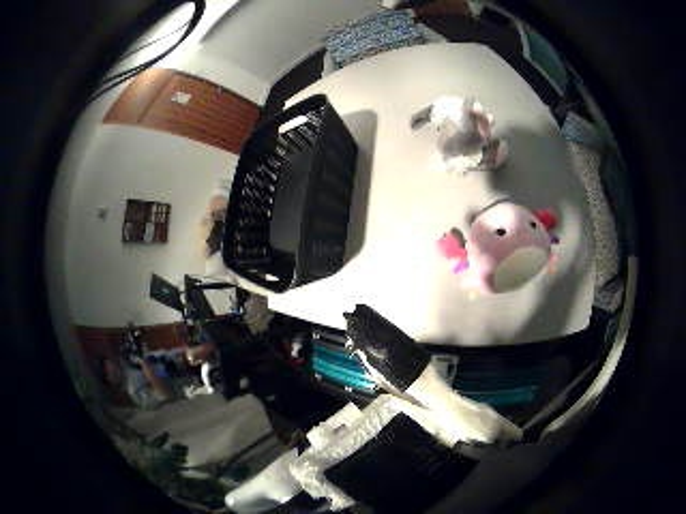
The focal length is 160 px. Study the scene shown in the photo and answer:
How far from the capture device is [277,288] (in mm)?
243

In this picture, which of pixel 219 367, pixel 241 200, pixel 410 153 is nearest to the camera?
pixel 410 153

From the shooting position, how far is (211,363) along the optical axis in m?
0.52

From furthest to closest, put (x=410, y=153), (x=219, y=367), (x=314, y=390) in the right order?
(x=314, y=390), (x=219, y=367), (x=410, y=153)

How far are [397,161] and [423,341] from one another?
0.33 metres

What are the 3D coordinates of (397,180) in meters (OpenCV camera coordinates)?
(0.109, -0.134, 0.277)

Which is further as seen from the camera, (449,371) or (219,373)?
(219,373)

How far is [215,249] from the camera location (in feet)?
2.67

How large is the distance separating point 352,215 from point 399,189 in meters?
0.11

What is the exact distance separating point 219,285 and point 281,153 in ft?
4.13

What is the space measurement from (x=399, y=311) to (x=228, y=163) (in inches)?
119.62

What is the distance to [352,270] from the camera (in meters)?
0.32

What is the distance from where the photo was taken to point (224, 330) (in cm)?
70.3

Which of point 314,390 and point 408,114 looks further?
point 314,390

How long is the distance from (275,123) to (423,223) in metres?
0.39

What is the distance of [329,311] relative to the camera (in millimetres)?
347

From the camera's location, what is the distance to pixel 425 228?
0.819 ft

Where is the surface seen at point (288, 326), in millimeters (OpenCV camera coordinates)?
(-324, 472, 953)

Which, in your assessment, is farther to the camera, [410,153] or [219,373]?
[219,373]

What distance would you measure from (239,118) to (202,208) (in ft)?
5.71

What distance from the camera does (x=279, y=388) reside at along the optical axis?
91.4 cm

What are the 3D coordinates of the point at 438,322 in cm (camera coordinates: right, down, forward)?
(16.5, 11.6, 23.0)

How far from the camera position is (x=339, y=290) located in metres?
0.34
